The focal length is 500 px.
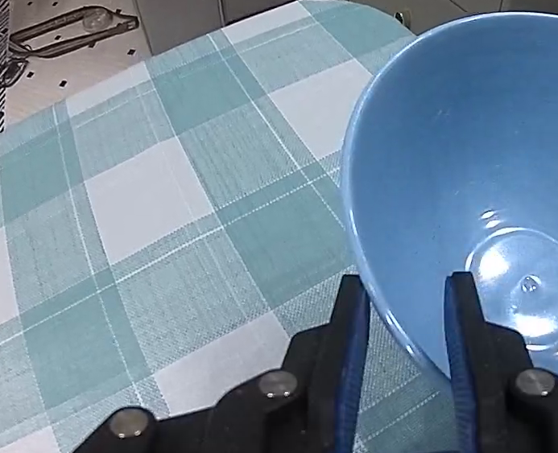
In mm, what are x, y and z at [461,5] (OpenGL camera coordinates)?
(246, 309, -604)

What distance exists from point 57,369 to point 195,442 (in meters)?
0.224

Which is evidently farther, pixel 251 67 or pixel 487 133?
pixel 251 67

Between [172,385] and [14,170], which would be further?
[14,170]

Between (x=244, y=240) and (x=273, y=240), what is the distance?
0.057 ft

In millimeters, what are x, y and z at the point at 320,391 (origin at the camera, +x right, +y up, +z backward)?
(6, -30, -86)

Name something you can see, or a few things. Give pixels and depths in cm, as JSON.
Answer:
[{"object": "desk", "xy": [50, 206], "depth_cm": 33.1}]

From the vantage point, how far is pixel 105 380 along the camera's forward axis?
25.8 centimetres

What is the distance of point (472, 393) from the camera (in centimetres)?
8.0

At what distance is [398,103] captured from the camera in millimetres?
160

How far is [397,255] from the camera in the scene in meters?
0.155

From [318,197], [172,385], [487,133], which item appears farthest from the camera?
[318,197]

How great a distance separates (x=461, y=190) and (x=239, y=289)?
14.0 cm

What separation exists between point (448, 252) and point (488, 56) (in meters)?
0.079

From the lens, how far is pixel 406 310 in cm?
14.2

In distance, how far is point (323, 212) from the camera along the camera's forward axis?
0.297m

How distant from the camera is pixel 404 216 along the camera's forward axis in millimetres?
165

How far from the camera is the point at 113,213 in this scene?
1.047ft
